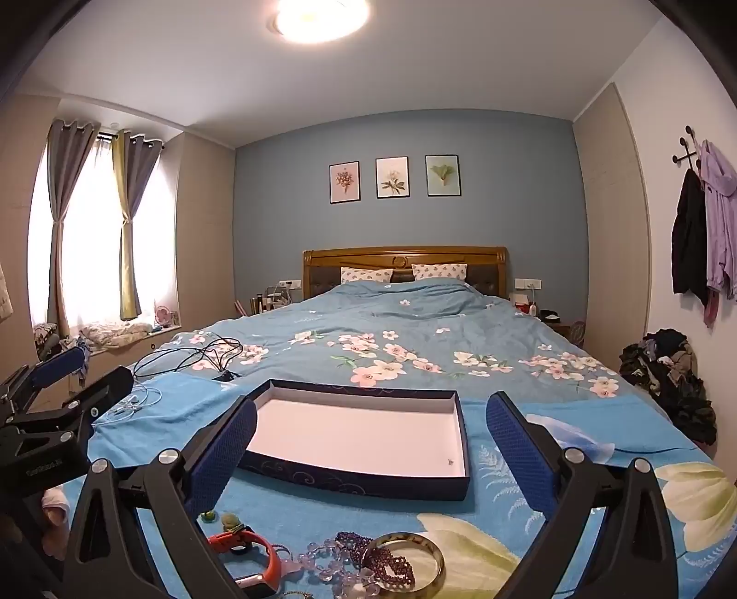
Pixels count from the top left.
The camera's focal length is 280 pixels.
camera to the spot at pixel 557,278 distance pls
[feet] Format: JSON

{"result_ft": 7}

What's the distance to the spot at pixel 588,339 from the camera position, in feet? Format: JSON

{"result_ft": 7}

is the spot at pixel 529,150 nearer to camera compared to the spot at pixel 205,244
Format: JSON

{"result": true}

